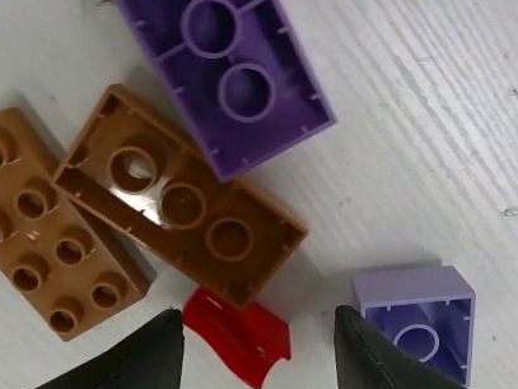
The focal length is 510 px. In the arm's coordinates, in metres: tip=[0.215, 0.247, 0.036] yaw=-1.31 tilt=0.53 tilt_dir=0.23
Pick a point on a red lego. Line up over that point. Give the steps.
Red lego: at (237, 341)
Going straight down, the gripper lands at: (258, 311)
Offset right in the image ≈ -0.006 m
Offset up in the image ≈ -0.008 m
Image right, in the arm's axes = (cos(yaw), sin(yaw)) = (cos(-1.31), sin(-1.31)) = (0.258, -0.966)
Image up, in the arm's axes = (-sin(yaw), cos(yaw)) = (0.966, 0.258)
Move = offset right × image right + offset up × image up = -0.006 × (0.258, -0.966) + (-0.008) × (0.966, 0.258) = (-0.009, 0.004) m
New position = tip + move = (0.215, 0.247) + (-0.009, 0.004) = (0.206, 0.251) m
Length of the move = √((-0.009)² + 0.004²) = 0.010 m
Already lined up (within 0.02 m)? 0.010 < 0.02, so yes
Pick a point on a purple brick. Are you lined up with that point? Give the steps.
Purple brick: at (208, 47)
Going straight down, the gripper lands at: (258, 311)
Offset right in the image ≈ -0.008 m
Offset up in the image ≈ 0.074 m
Image right, in the arm's axes = (cos(yaw), sin(yaw)) = (cos(-1.31), sin(-1.31)) = (0.258, -0.966)
Image up, in the arm's axes = (-sin(yaw), cos(yaw)) = (0.966, 0.258)
Move = offset right × image right + offset up × image up = -0.008 × (0.258, -0.966) + 0.074 × (0.966, 0.258) = (0.069, 0.027) m
New position = tip + move = (0.215, 0.247) + (0.069, 0.027) = (0.284, 0.274) m
Length of the move = √(0.069² + 0.027²) = 0.074 m
Lined up (within 0.02 m)? 0.074 ≥ 0.02, so no
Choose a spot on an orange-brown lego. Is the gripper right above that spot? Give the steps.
Orange-brown lego: at (178, 193)
Going straight down, the gripper lands at: (258, 311)
Offset right in the image ≈ -0.020 m
Offset up in the image ≈ 0.038 m
Image right, in the arm's axes = (cos(yaw), sin(yaw)) = (cos(-1.31), sin(-1.31)) = (0.258, -0.966)
Image up, in the arm's axes = (-sin(yaw), cos(yaw)) = (0.966, 0.258)
Move = offset right × image right + offset up × image up = -0.020 × (0.258, -0.966) + 0.038 × (0.966, 0.258) = (0.032, 0.029) m
New position = tip + move = (0.215, 0.247) + (0.032, 0.029) = (0.247, 0.276) m
Length of the move = √(0.032² + 0.029²) = 0.043 m
Lined up (within 0.02 m)? 0.043 ≥ 0.02, so no
